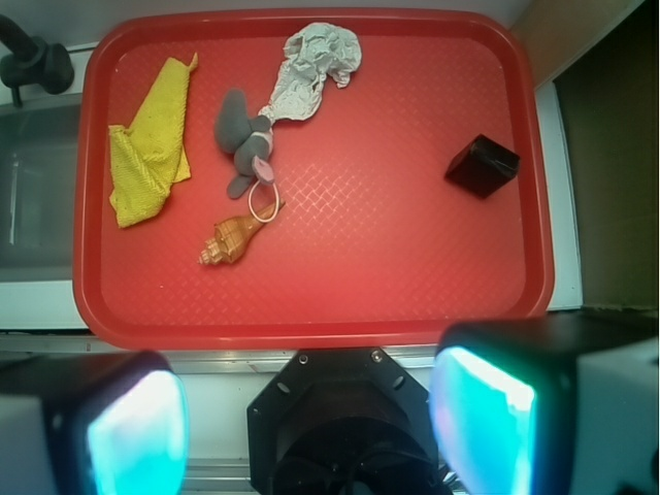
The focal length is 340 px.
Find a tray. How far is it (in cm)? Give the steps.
Location: (309, 309)
Edge pixels: (77, 179), (543, 179)
Apparent size = 543 - 77 = 466 px
True size: about 42.4 cm
Distance from the camera = focal length * true size / apparent size = 340 * 42.4 / 466 = 30.9 cm
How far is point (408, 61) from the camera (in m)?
0.320
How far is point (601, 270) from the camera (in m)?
0.300
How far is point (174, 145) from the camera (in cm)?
30.5
